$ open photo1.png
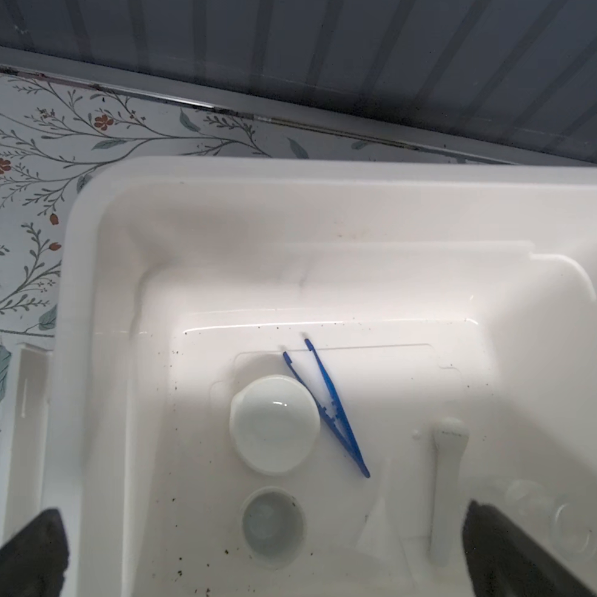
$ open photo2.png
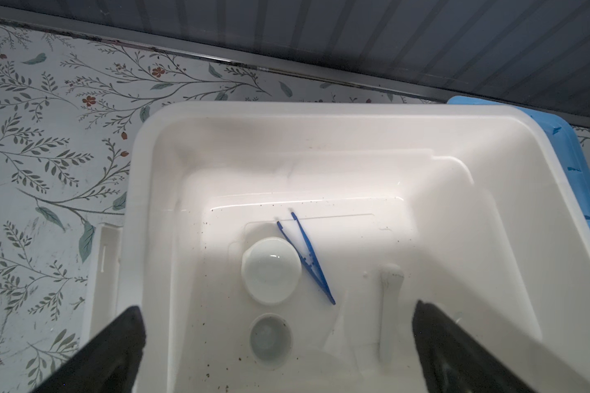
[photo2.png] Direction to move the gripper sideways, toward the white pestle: right.
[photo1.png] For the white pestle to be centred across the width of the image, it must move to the left.
